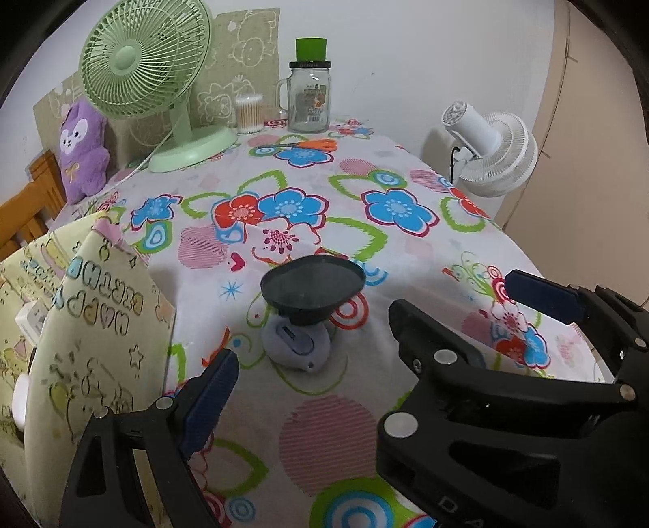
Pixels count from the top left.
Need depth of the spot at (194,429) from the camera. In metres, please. 0.067 metres.
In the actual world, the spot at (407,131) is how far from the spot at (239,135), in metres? 0.472 metres.
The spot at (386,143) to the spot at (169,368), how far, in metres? 0.432 metres.
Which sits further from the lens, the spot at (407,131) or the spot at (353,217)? The spot at (407,131).
